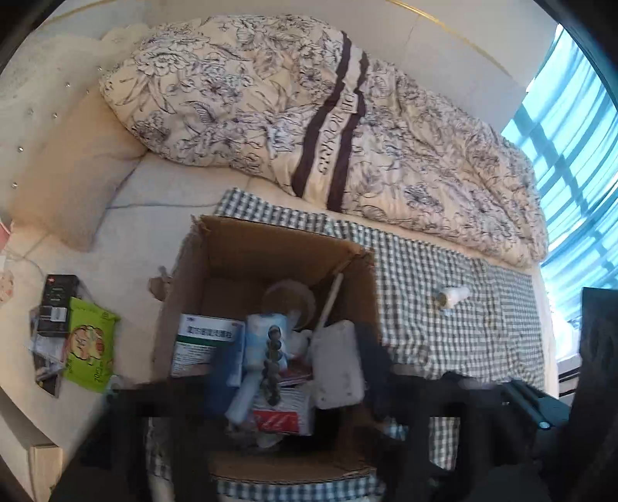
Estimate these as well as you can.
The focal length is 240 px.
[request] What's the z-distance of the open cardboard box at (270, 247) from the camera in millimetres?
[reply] About 300 mm.
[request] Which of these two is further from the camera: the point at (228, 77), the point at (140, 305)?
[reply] The point at (228, 77) is the farther one.
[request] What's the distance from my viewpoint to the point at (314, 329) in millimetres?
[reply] Around 363 mm.
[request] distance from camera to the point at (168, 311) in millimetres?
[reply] Approximately 206 mm.
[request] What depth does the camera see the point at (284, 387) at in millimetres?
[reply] Maybe 257 mm.
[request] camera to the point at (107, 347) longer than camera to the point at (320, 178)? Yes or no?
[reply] No.
